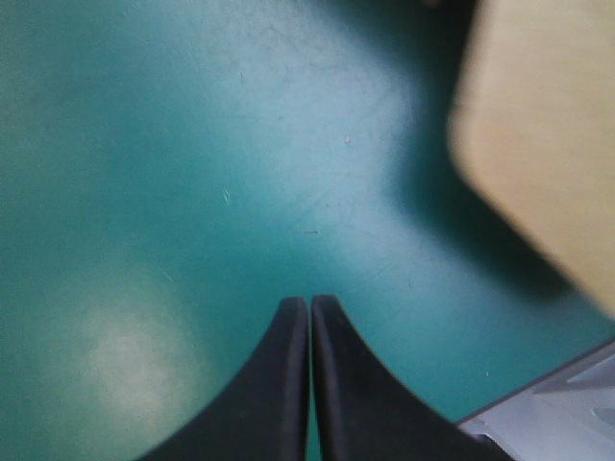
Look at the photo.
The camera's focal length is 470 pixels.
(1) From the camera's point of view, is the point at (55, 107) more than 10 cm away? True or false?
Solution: True
